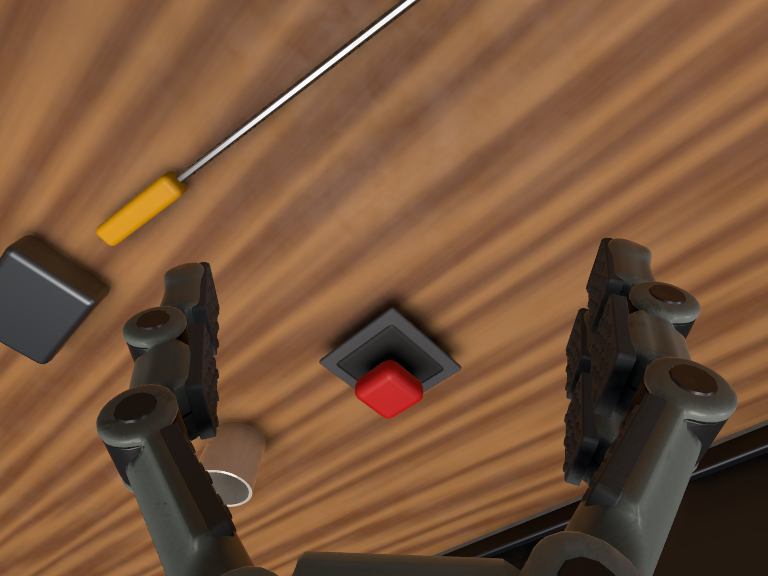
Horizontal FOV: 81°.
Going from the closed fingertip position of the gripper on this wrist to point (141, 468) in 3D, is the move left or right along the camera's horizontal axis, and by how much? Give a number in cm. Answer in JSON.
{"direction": "left", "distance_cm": 5.0}

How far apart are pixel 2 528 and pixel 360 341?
30.89 inches

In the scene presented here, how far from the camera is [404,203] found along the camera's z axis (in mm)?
402

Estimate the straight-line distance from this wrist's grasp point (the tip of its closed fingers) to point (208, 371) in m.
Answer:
0.063

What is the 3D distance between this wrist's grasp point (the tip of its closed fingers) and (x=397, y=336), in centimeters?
30.9

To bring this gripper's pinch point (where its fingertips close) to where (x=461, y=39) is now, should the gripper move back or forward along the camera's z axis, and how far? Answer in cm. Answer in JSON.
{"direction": "forward", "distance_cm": 18.3}

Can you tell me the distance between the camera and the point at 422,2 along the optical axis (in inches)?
12.47

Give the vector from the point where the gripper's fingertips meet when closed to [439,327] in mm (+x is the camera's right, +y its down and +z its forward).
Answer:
(55, 41, 334)

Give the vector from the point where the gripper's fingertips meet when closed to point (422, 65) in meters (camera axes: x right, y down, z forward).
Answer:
(0.025, -0.170, 0.193)

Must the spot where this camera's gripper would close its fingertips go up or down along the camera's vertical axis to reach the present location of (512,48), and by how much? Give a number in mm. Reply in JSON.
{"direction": "up", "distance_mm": 179}

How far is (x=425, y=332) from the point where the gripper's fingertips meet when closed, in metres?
0.345

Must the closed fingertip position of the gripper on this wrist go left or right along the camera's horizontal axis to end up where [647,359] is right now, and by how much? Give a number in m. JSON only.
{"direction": "right", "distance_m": 0.048}

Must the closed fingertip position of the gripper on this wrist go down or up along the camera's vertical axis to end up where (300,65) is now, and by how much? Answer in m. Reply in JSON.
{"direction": "up", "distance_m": 0.172}

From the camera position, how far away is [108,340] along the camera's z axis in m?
0.511

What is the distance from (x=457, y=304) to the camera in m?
0.462

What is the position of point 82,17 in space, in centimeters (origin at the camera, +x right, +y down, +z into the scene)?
(-22.3, -20.1, 33.1)

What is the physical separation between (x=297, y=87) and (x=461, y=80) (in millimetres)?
126

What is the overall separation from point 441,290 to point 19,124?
0.400 metres

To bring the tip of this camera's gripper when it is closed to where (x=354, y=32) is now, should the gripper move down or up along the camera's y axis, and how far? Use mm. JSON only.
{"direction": "up", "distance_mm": 190}

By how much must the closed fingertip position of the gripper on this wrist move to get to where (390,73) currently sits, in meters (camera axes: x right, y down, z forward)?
(0.000, -0.166, 0.197)
